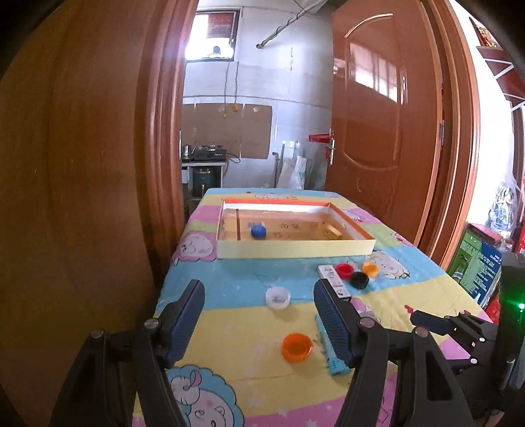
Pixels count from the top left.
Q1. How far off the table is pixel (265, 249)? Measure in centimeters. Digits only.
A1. 1.7

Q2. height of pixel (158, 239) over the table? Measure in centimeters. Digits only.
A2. 1.6

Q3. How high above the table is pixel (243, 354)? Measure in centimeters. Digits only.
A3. 0.0

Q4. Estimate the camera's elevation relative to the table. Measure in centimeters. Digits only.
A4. 18.1

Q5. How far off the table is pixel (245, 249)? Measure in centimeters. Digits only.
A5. 1.7

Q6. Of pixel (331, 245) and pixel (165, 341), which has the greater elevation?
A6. pixel (165, 341)

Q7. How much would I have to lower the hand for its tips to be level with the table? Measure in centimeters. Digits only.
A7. 9.4

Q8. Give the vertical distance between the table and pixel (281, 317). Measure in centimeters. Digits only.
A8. 0.0

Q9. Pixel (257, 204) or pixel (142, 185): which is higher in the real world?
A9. pixel (142, 185)

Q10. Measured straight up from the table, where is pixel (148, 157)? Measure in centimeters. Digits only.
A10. 15.7

